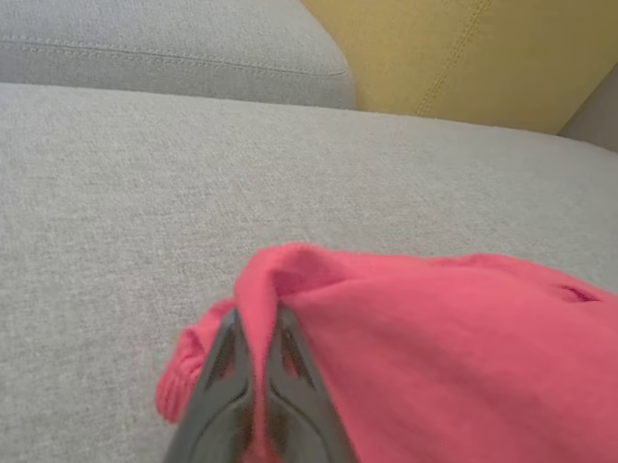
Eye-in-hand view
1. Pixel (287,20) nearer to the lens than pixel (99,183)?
no
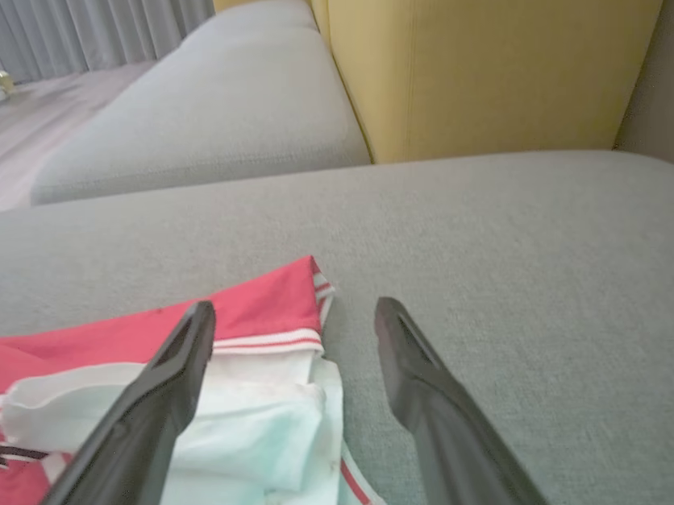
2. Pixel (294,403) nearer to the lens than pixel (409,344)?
no
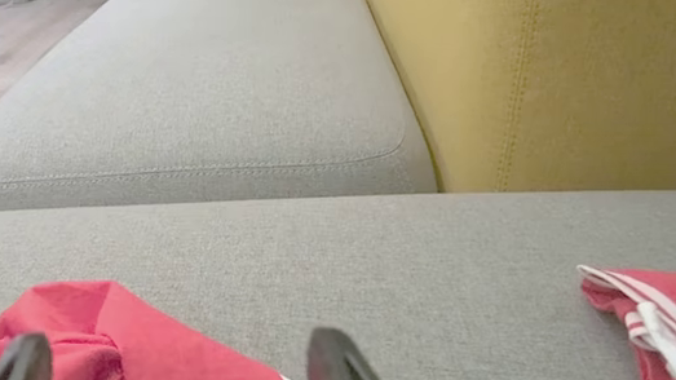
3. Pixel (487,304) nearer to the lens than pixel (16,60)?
yes
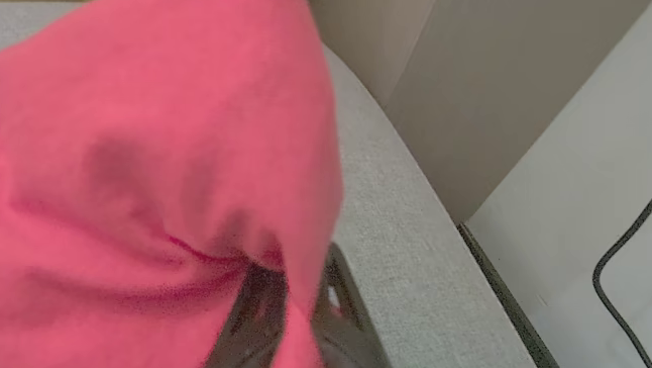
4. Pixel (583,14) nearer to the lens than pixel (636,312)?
yes
